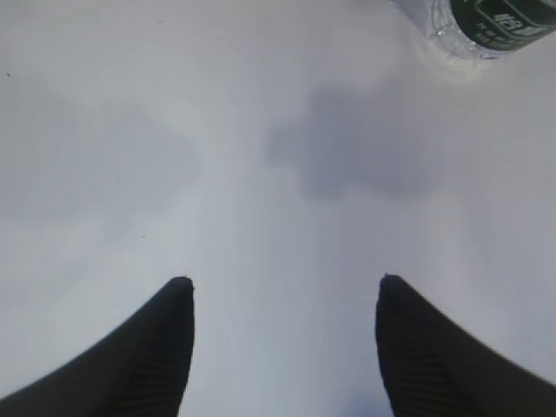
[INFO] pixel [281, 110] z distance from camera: 25 cm
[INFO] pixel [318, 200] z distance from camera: 26 cm
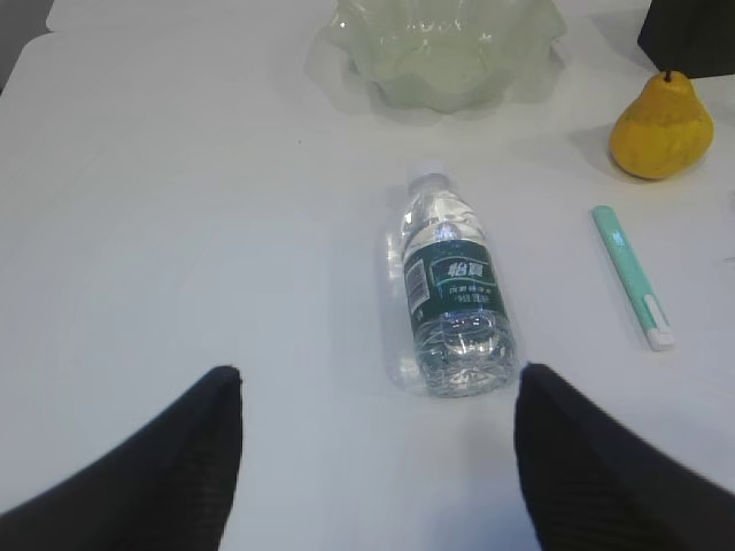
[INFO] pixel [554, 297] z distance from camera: 40 cm
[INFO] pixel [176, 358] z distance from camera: 38 cm
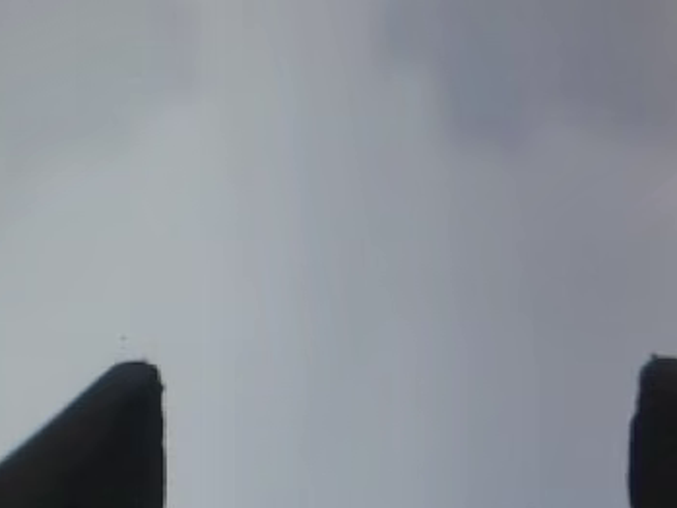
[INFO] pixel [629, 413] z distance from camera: 28 cm
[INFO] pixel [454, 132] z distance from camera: 27 cm
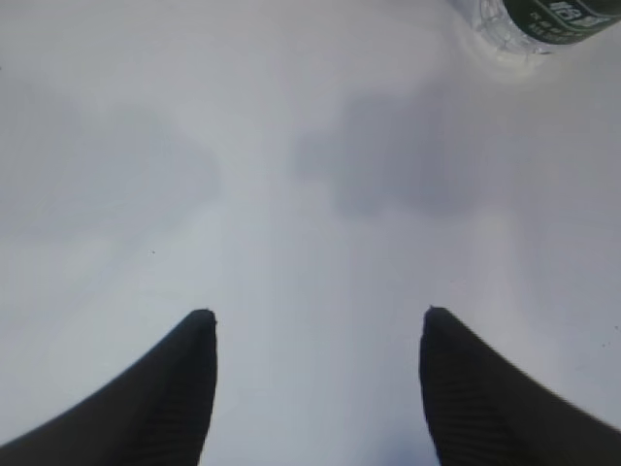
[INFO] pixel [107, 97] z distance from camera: 24 cm
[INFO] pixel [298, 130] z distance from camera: 25 cm
